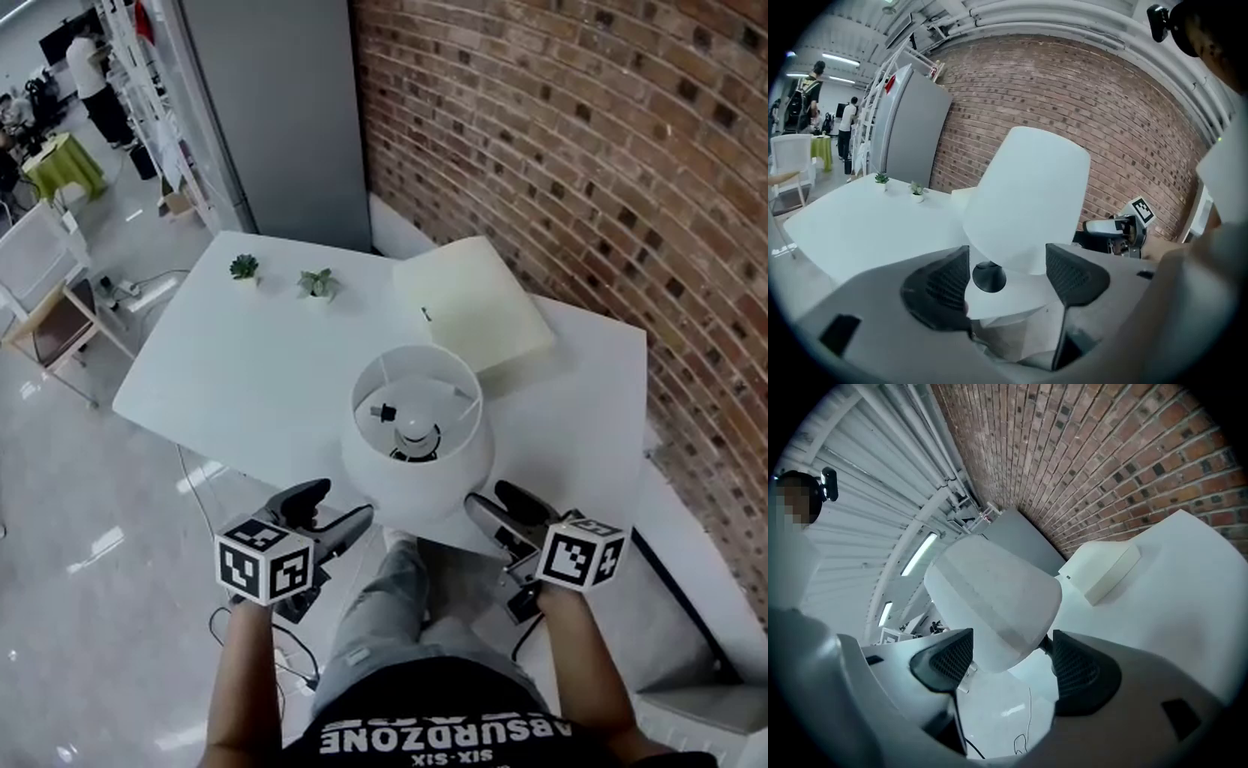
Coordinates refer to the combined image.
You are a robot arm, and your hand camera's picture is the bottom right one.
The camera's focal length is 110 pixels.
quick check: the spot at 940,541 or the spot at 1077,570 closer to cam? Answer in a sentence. Weighing the spot at 940,541 against the spot at 1077,570 for camera distance, the nearer is the spot at 1077,570.
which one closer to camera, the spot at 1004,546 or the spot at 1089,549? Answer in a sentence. Between the spot at 1089,549 and the spot at 1004,546, the nearer to the camera turns out to be the spot at 1089,549.
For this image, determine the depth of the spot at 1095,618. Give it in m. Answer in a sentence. The estimated depth of the spot at 1095,618 from the camera is 0.27 metres.
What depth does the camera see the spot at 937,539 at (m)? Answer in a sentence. The picture puts the spot at 937,539 at a depth of 2.87 metres.
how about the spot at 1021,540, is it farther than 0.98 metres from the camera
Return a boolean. True
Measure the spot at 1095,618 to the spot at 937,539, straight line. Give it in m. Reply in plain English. Straight-line distance, the spot at 1095,618 to the spot at 937,539: 3.66 metres.
